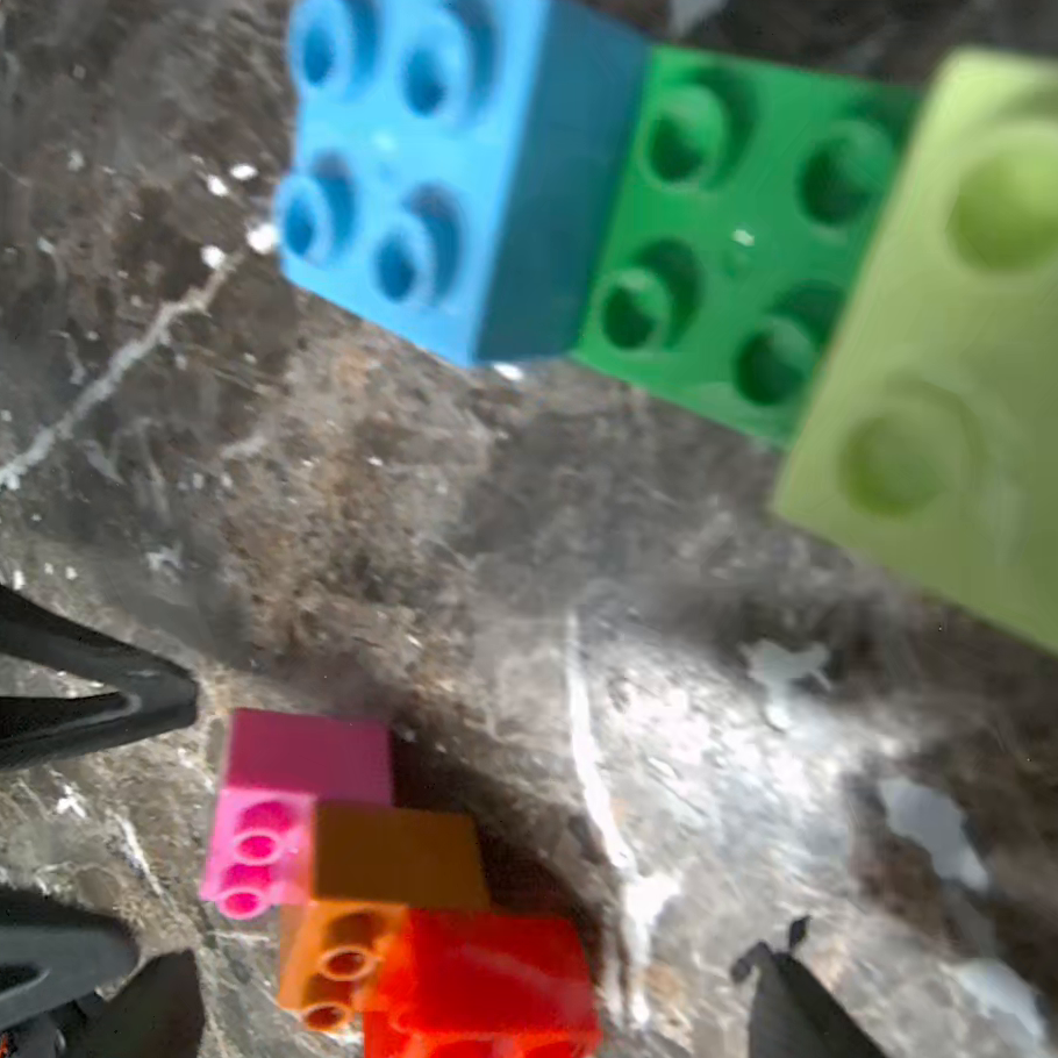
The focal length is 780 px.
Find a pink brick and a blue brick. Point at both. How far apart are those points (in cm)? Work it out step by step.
Pink brick: at (301, 759), depth ~ 15.2 cm
Blue brick: at (464, 80), depth ~ 7.0 cm
Gap in the image plane ~ 8.4 cm
Depth gap = 15.2 - 7.0 = 8.2 cm
Total distance = sqrt(gap in the image plane**2 + depth gap**2) = sqrt(8.4**2 + 8.2**2) = 11.7 cm
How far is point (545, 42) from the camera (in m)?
0.070
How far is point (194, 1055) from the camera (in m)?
0.094
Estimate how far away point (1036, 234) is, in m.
0.048
